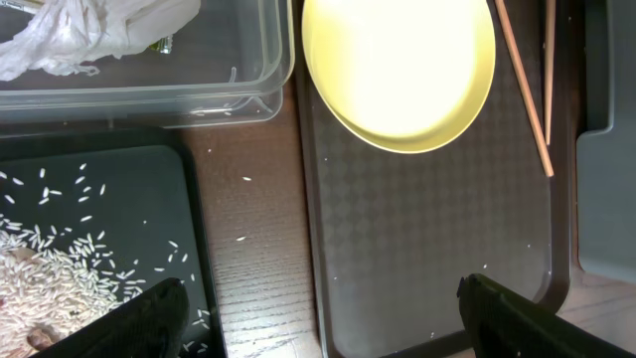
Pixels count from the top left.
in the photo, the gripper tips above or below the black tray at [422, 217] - Below.
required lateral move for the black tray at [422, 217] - Right.
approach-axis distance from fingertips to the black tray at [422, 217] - 190 mm.
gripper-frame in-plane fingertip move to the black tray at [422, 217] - Right 97 mm and down 95 mm.
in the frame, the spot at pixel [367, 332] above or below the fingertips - Below.
